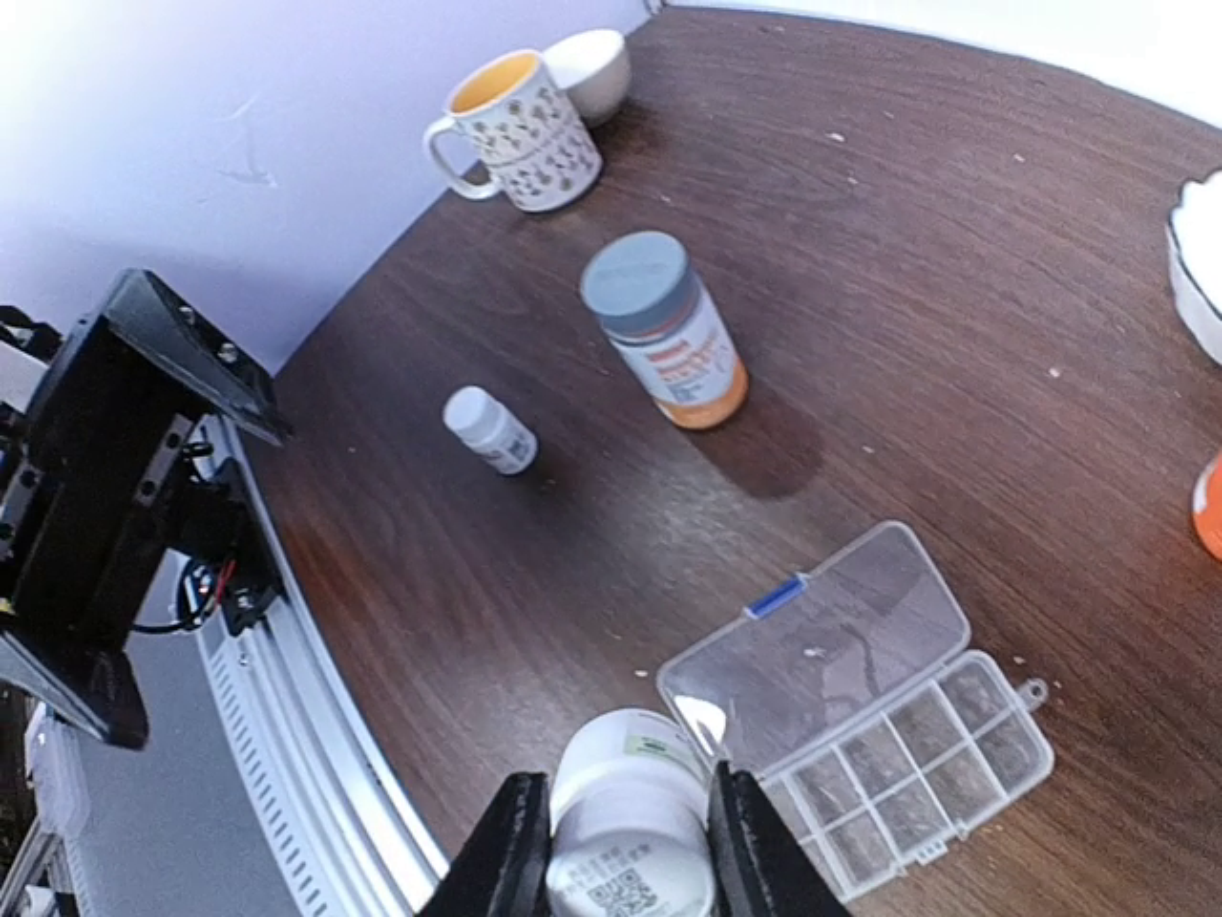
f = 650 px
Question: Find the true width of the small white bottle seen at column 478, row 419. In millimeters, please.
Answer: ~31 millimeters

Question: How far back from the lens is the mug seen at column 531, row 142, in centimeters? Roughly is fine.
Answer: ~46 centimeters

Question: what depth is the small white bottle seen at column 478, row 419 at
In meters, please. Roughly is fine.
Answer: ~0.36 meters

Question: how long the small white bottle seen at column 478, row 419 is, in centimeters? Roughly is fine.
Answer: ~6 centimeters

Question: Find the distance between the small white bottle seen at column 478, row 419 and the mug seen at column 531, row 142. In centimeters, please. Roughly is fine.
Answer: ~24 centimeters

